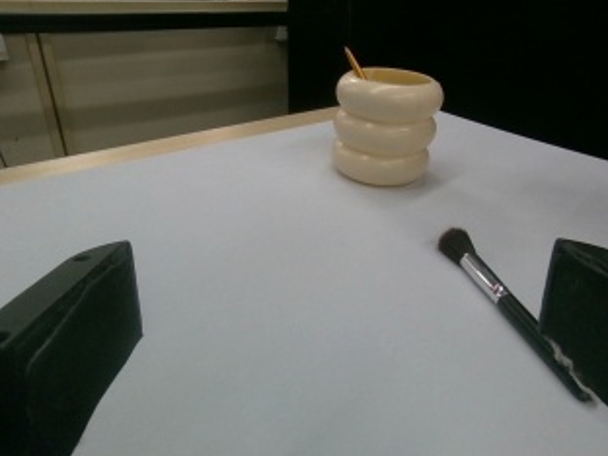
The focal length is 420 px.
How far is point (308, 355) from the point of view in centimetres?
23.4

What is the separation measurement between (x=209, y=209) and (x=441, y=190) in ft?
0.76

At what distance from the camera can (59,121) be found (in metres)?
1.38

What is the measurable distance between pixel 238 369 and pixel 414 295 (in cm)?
12.9

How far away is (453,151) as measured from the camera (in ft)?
1.74

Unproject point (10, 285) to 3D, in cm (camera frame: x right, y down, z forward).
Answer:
(-18.8, 3.7, 26.6)

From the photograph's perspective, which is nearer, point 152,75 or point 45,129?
point 45,129

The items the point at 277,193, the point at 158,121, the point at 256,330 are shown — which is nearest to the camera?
the point at 256,330

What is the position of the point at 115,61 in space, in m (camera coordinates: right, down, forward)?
(-0.640, -0.567, 1.421)

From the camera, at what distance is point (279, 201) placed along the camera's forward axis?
0.39m

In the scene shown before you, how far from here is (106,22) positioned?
102.7 centimetres

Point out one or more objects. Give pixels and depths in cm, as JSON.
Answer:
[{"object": "ringed holder", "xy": [388, 127], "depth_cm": 39.4}]

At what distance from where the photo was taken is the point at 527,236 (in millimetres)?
361

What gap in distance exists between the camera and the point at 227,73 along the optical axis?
1713 millimetres

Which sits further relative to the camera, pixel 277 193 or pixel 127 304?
pixel 277 193

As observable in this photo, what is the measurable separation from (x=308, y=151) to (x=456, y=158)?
0.584ft

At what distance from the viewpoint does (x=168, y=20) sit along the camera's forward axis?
1136 mm

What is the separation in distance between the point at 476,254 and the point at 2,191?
1.315ft
